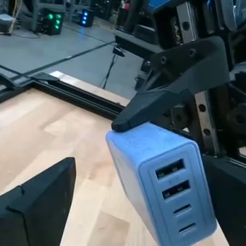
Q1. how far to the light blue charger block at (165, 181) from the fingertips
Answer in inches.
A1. 1 in

